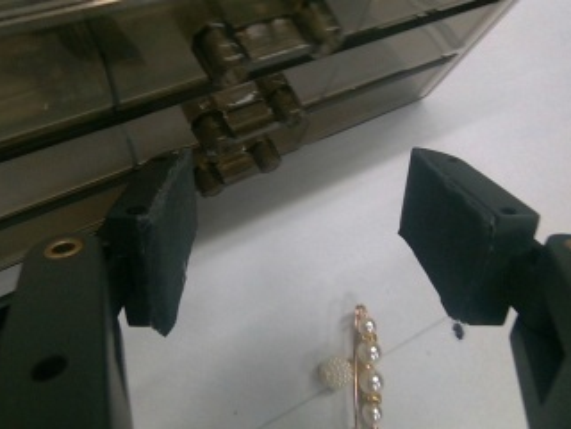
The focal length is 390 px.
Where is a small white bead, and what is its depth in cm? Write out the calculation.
Position in the image: (336, 369)
Endpoints: (320, 373), (352, 373)
Size in the image = 352 - 320 = 32 px
Actual size ≈ 1.2 cm
Distance = focal length × actual size / size in the image = 390 × 1.2 / 32 = 14.6 cm
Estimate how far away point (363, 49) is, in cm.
12.4
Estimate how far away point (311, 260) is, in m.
0.163
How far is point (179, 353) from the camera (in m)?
0.141
